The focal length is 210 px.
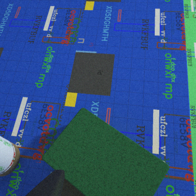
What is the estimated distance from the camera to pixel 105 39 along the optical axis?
33.6cm

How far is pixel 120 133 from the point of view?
233mm

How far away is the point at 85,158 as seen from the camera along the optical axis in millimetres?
223

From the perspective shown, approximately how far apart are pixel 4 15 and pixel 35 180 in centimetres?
29.3

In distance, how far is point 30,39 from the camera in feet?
1.134

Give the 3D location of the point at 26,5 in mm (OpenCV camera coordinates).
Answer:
(-130, -168, 380)

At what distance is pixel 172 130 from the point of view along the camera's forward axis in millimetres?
268

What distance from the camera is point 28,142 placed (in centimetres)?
27.0

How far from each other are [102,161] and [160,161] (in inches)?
2.33

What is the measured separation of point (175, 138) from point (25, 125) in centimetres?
19.3

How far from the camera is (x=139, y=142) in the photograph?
0.263 meters

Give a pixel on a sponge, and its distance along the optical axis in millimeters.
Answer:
(104, 159), 222 millimeters

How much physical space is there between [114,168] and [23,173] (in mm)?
115

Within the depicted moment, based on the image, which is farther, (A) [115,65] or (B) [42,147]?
(A) [115,65]

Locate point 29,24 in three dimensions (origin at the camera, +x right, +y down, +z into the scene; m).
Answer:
(-0.119, -0.126, 0.360)

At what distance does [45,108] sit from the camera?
0.951ft
